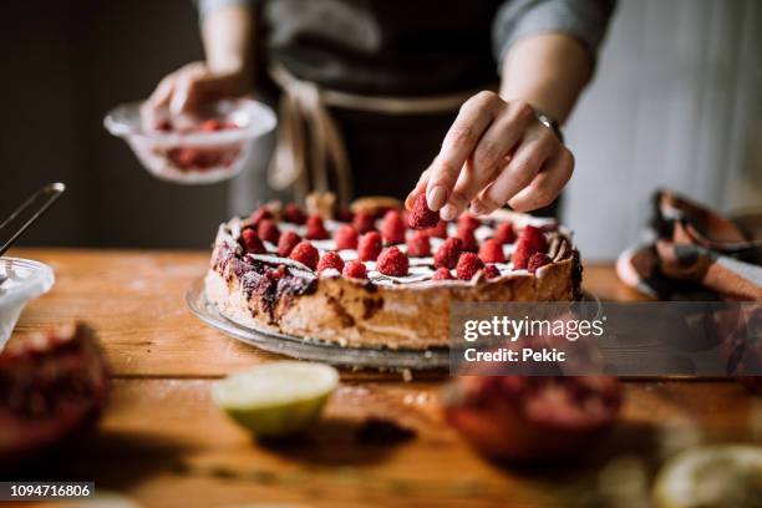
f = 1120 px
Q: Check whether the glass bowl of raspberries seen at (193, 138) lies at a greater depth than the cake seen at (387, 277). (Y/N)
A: Y
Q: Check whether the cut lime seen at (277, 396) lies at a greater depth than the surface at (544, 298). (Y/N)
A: N
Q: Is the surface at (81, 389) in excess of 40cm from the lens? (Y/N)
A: Y
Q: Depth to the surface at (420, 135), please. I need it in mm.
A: 1055mm
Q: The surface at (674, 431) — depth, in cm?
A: 60.7cm
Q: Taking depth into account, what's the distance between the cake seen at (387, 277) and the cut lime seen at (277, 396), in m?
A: 0.175m
